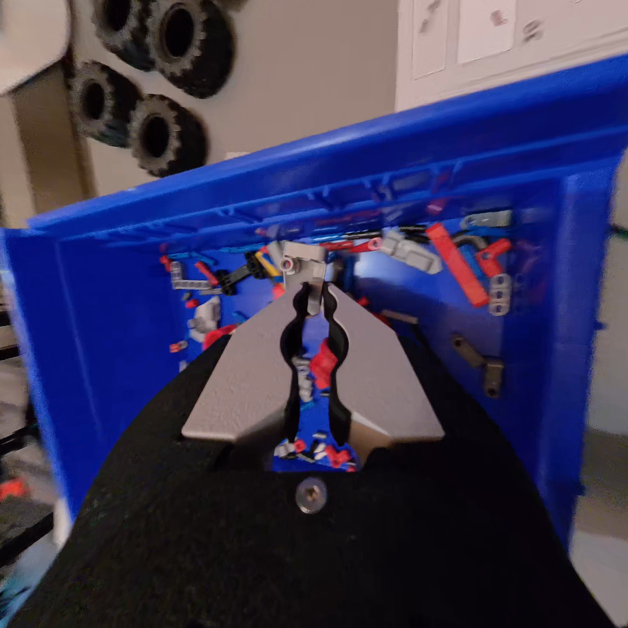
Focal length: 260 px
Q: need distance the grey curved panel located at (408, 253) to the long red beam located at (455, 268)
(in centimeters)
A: approx 2.8 cm
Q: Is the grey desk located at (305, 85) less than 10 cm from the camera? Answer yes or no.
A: No
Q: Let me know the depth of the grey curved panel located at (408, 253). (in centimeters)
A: The grey curved panel located at (408, 253) sits about 16.3 cm away.
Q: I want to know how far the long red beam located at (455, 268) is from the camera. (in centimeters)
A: The camera is 15.2 cm from the long red beam located at (455, 268).
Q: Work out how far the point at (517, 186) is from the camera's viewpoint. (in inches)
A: The camera is 4.2 in from the point at (517, 186).
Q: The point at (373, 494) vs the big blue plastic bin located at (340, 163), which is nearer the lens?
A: The nearer one is the point at (373, 494).
